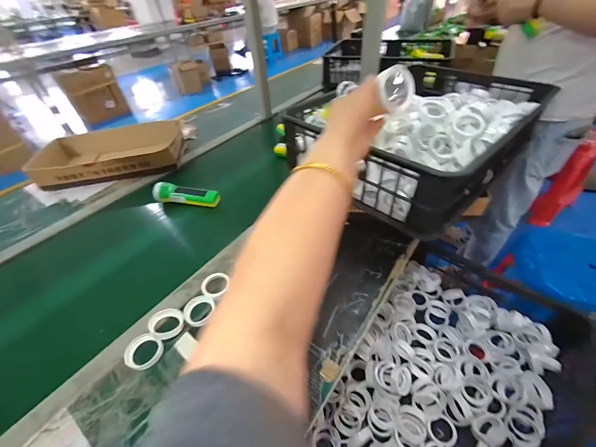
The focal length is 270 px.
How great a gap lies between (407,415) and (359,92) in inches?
23.48

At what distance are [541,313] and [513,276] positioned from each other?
0.370 metres

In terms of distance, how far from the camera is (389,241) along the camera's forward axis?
57.7 centimetres

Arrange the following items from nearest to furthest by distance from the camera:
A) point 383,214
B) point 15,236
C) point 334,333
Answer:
point 334,333, point 383,214, point 15,236

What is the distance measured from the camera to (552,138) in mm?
778

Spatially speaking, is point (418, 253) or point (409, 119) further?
point (418, 253)

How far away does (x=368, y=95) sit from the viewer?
0.991 ft

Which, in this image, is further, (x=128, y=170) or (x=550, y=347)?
(x=128, y=170)

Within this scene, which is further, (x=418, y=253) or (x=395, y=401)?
(x=418, y=253)

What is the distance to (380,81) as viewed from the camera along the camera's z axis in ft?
1.102

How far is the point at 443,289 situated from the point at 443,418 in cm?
31.8

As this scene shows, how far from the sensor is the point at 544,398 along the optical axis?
0.536 m

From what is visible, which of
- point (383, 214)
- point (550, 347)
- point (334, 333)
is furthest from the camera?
point (550, 347)

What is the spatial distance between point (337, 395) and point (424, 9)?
240.5 centimetres

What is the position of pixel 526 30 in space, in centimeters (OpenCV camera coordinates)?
(60.3, -50.9, 69.9)

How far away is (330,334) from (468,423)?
36.0cm

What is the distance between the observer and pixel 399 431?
515mm

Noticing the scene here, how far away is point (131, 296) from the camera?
2.260 feet

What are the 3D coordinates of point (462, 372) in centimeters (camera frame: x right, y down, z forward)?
(36.3, 32.9, 58.4)

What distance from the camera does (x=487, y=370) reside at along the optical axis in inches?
22.50

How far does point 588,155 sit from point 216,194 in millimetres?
1829

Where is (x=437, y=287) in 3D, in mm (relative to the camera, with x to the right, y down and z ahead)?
(391, 179, 741)

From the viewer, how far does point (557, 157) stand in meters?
0.825
